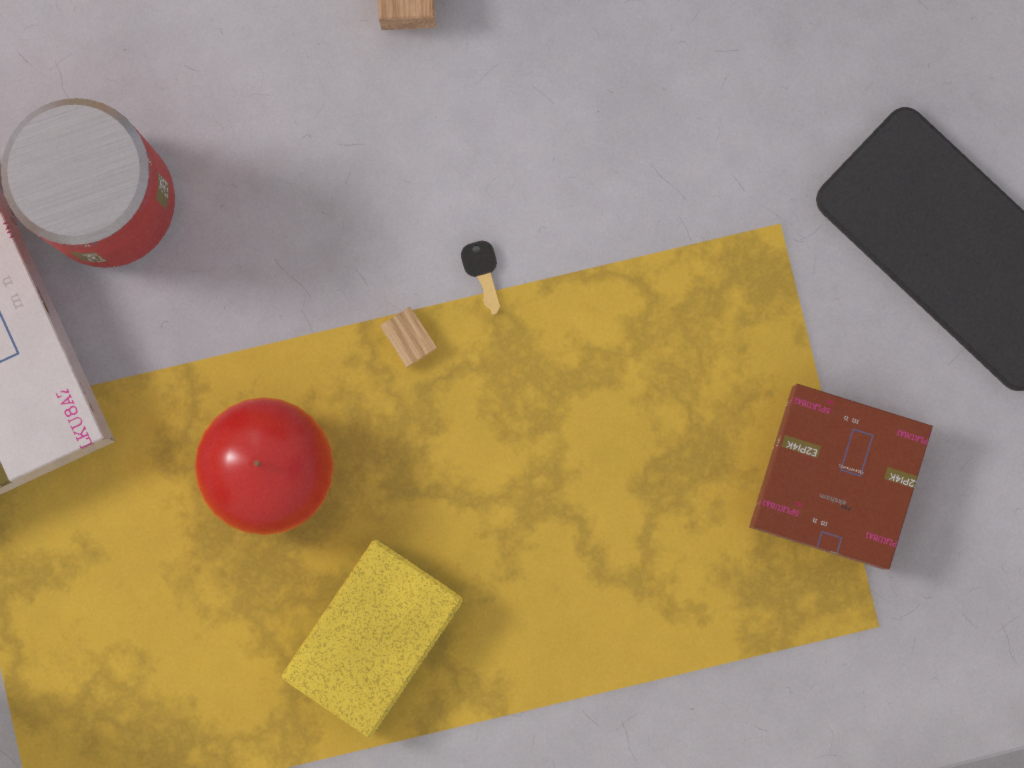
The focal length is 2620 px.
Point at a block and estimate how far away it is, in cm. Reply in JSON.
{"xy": [408, 337], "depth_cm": 140.0}
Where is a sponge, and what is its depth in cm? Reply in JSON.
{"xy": [372, 638], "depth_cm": 137.1}
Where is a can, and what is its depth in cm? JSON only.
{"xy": [87, 183], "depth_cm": 130.6}
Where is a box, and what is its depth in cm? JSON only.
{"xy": [841, 476], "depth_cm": 137.7}
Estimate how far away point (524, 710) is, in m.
1.396
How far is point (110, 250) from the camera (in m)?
1.347
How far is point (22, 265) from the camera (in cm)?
137.2
